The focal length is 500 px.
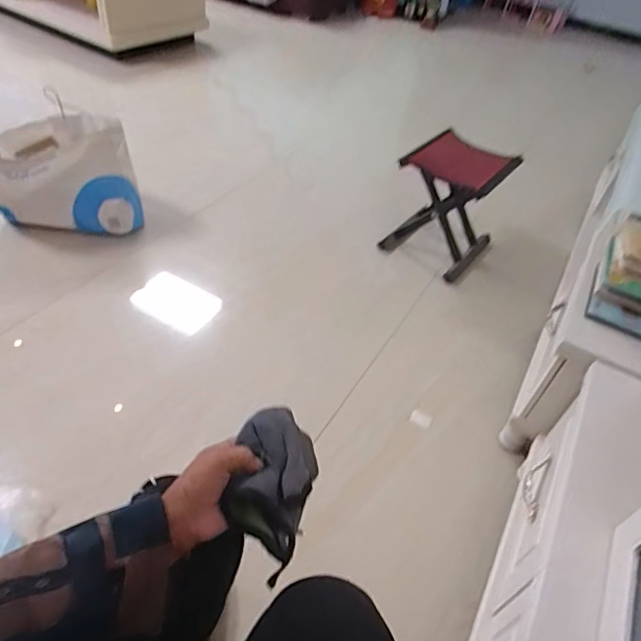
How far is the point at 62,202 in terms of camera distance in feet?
4.92

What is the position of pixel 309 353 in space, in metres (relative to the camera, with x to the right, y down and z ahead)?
(-0.031, 0.090, 1.337)

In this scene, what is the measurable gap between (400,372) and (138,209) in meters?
0.97

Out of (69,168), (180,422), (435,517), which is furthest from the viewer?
(69,168)

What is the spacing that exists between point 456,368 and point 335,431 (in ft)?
1.32

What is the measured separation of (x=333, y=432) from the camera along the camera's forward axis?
111.5 centimetres

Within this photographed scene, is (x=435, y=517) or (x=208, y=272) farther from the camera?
(x=208, y=272)

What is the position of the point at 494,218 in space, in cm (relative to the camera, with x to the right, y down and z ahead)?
(64.7, -37.8, 184.7)

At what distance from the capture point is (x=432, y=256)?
1.64m

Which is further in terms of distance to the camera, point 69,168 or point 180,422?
point 69,168

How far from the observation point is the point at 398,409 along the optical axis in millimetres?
1191

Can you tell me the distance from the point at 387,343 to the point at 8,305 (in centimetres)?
100.7

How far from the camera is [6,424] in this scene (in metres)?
1.06

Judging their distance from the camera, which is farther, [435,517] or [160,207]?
[160,207]

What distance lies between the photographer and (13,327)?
1.28 m

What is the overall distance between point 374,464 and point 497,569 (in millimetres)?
311

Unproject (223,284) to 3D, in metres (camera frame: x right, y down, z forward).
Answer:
(-0.295, -0.110, 1.517)

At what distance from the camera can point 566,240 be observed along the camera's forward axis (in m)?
1.79

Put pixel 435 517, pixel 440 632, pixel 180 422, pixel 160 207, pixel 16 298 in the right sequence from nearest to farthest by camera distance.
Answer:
pixel 440 632
pixel 435 517
pixel 180 422
pixel 16 298
pixel 160 207

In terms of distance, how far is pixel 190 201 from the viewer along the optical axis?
177.3cm

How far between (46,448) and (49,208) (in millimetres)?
821

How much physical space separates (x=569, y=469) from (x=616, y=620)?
0.30 meters

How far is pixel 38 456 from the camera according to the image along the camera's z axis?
0.99 metres
